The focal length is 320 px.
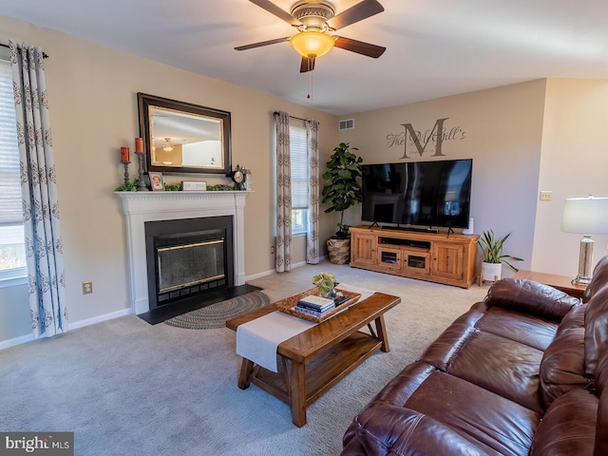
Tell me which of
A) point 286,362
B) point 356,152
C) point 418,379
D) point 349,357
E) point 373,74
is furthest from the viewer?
point 356,152

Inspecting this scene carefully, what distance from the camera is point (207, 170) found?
3.97 meters

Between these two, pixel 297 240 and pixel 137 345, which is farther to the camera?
pixel 297 240

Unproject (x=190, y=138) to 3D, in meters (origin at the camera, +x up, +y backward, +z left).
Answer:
(1.06, -3.78, 1.34)

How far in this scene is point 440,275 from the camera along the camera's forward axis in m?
4.47

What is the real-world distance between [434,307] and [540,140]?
8.16 ft

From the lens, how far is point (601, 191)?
12.4 feet

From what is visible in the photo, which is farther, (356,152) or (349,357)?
(356,152)

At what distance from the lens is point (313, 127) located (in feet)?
17.4

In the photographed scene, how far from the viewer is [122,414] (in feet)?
6.20

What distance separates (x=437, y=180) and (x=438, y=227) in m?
0.72

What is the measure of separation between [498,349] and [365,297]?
39.4 inches

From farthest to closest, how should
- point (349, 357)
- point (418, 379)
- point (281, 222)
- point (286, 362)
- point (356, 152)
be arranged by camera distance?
point (356, 152)
point (281, 222)
point (349, 357)
point (286, 362)
point (418, 379)

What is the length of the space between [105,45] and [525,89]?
15.6 ft

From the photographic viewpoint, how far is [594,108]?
3758mm

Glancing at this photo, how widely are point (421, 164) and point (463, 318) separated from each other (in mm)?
3109

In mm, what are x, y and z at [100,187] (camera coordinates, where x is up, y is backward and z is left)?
(392, -3123, 1979)

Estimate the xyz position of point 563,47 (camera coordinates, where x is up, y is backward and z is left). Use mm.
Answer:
(1665, -2975, -2403)

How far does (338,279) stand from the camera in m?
4.67

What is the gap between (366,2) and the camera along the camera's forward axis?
1850mm

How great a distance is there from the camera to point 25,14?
8.27ft

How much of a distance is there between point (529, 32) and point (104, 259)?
437cm
